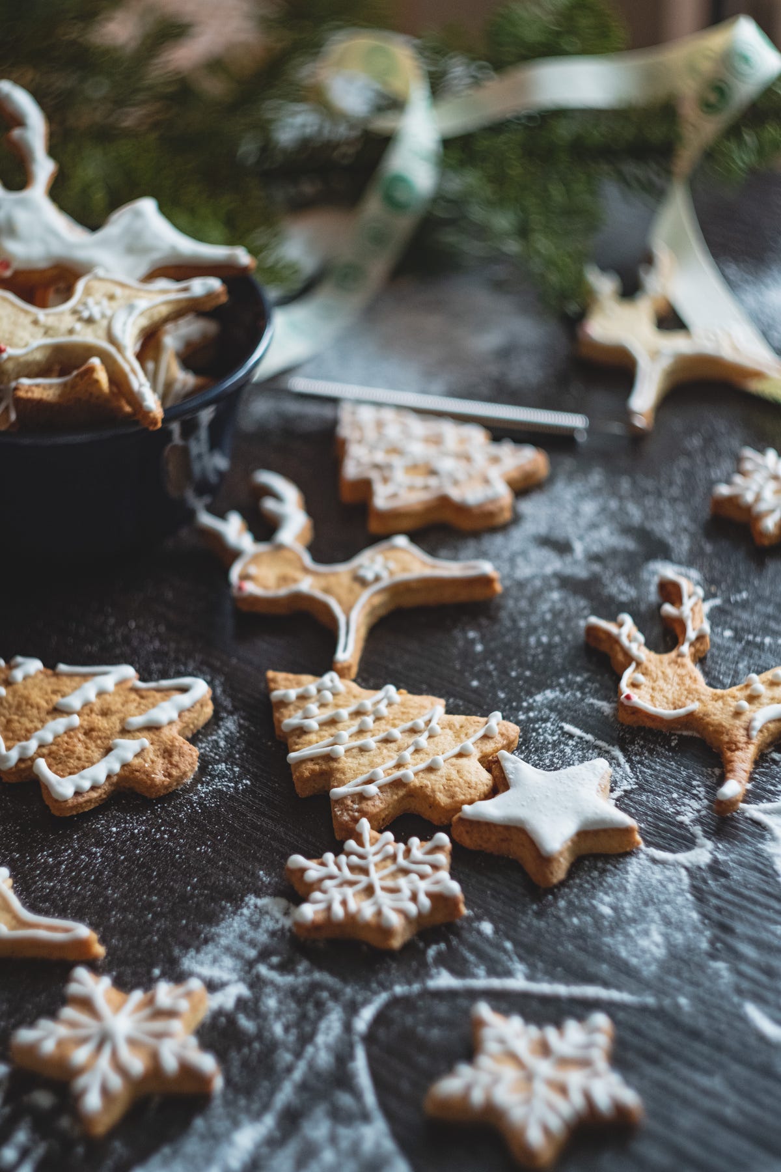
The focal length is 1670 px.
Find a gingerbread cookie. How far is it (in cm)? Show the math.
Location: (338, 581)
Edge pixels: (209, 544), (498, 593)
Size in the image = sqrt((498 - 209)^2 + (593 - 544)^2) = 293 px
Real size: about 8.4 cm
Depth = focal length * real size / size in the image = 1670 * 8.4 / 293 = 47.9 cm
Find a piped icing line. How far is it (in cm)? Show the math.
Location: (405, 756)
Edge pixels: (332, 798), (500, 713)
Size in the image = sqrt((500 - 332)^2 + (798 - 713)^2) = 188 px
Real size: about 4.8 cm
Depth = focal length * real size / size in the image = 1670 * 4.8 / 188 = 42.6 cm
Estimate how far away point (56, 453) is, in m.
0.44
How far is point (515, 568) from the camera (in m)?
0.49
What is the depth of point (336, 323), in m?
0.59
